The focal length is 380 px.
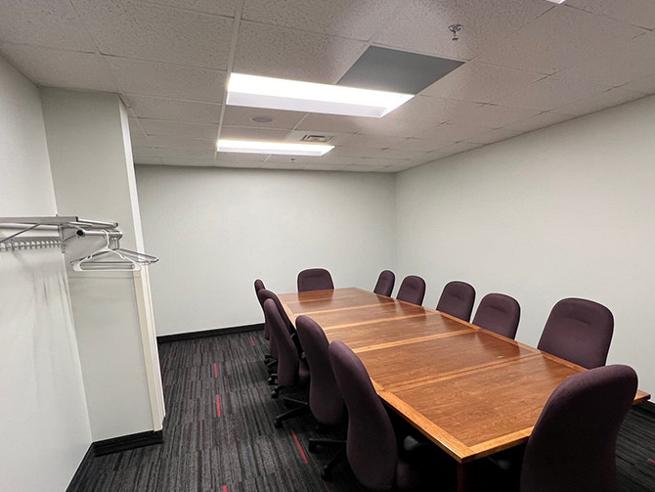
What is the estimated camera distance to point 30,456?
6.47 ft

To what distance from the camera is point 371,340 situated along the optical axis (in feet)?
8.55

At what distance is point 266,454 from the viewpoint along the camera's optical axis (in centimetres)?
258

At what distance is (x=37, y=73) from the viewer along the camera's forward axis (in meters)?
2.55

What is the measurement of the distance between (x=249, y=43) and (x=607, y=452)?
2376mm

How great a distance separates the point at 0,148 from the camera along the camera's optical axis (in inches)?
84.2

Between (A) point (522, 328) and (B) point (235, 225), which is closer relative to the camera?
(A) point (522, 328)

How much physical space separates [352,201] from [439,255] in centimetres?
173

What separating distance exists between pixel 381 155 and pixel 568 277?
2628mm

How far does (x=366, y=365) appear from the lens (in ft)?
7.01

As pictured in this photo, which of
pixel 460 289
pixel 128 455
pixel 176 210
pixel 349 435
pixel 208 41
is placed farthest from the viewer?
pixel 176 210

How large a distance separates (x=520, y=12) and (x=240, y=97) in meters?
1.96

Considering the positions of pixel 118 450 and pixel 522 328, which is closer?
pixel 118 450

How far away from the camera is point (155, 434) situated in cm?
290

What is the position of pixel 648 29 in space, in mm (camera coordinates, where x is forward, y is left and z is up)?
(1699, -1549, 1033)

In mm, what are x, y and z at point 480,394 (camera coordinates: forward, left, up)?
(1626, -727, -704)

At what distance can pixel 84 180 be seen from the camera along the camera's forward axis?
111 inches

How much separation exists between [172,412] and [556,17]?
3758 mm

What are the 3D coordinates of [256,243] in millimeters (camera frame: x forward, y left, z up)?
(5881, 958, -6)

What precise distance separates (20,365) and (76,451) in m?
0.90

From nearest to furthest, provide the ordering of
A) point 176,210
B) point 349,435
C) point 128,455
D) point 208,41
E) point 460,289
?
point 349,435
point 208,41
point 128,455
point 460,289
point 176,210

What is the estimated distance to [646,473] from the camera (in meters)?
1.86

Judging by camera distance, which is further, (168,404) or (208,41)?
(168,404)
